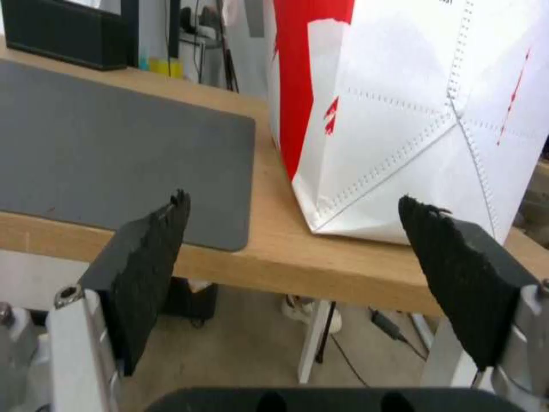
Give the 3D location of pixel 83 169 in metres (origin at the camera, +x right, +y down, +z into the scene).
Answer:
(-0.176, -0.025, 0.255)

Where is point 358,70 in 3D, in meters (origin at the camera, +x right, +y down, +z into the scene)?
(0.066, -0.079, 0.218)

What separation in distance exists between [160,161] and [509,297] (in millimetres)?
301

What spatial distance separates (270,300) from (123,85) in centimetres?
100.9

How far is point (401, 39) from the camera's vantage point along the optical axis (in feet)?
0.694

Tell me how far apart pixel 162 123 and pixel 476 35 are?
1.218 feet

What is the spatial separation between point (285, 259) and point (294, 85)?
0.406 feet

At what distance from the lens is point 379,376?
1.164 meters

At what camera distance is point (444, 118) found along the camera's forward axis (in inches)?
8.87

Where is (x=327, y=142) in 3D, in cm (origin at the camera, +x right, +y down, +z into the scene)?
(4.4, -3.9, 23.0)

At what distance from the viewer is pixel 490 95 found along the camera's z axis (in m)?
0.224

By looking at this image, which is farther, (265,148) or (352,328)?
(352,328)

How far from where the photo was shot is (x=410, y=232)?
12.6cm

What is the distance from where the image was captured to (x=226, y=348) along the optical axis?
111.8cm

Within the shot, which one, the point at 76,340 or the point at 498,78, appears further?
the point at 498,78

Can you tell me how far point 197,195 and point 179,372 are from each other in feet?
2.996

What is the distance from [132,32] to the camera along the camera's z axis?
86.6 cm

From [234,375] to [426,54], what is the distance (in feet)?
3.403

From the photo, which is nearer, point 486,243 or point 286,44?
point 486,243

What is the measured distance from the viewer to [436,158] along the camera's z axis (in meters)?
0.232

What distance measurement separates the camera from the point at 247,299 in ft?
4.423

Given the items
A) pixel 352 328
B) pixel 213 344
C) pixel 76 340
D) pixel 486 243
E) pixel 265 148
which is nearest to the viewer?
pixel 76 340

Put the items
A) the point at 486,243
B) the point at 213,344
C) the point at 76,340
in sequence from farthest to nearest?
the point at 213,344 > the point at 486,243 > the point at 76,340
